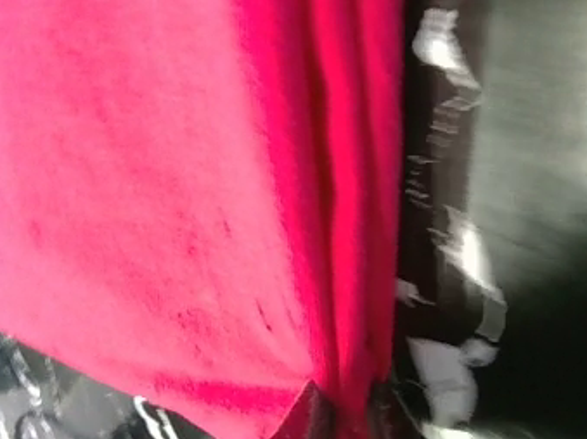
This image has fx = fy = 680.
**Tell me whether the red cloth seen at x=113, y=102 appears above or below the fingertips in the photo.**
In the photo, the red cloth seen at x=113, y=102 is above the fingertips.

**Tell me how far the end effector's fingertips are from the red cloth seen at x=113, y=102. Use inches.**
I'd put it at 3.4 inches.

